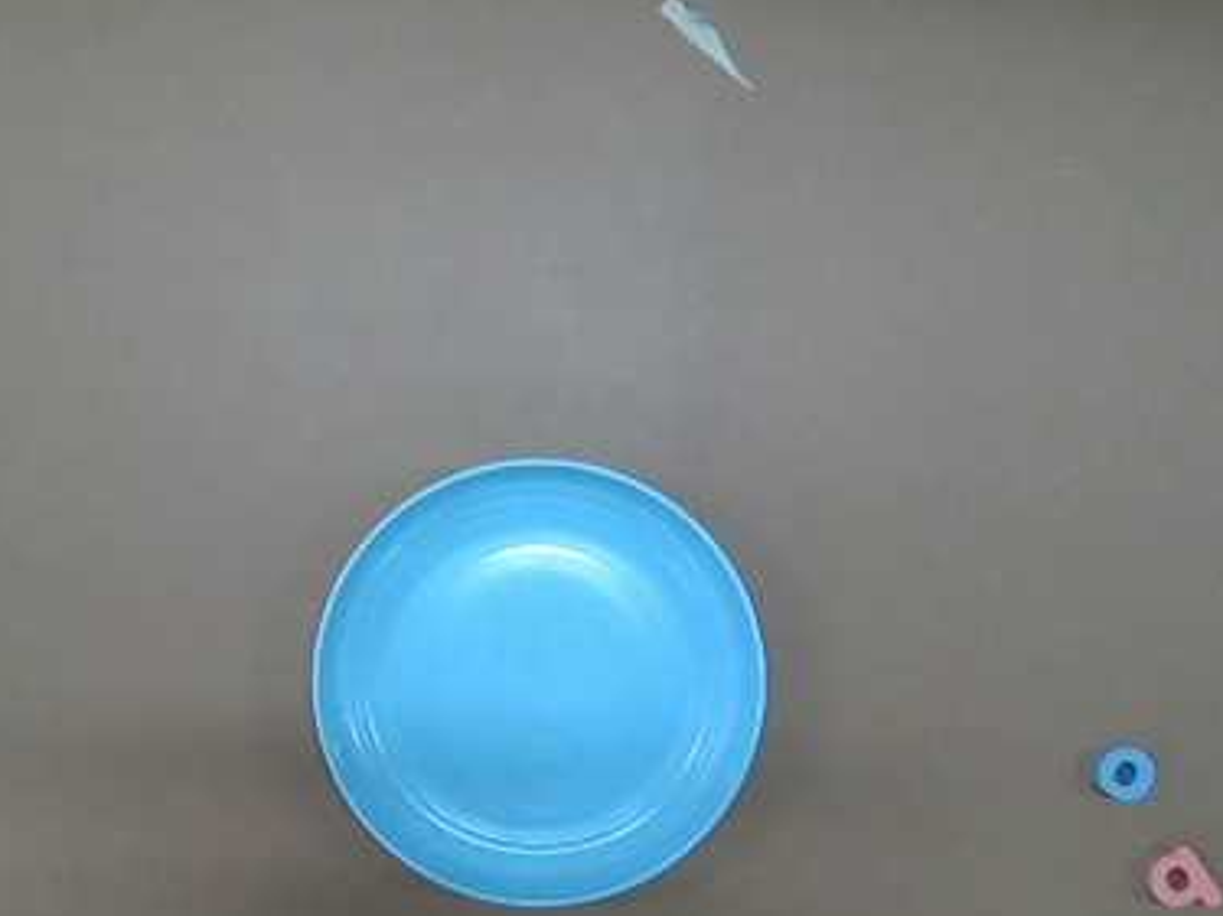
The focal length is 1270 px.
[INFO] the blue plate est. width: 20 centimeters
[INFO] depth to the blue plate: 57 centimeters
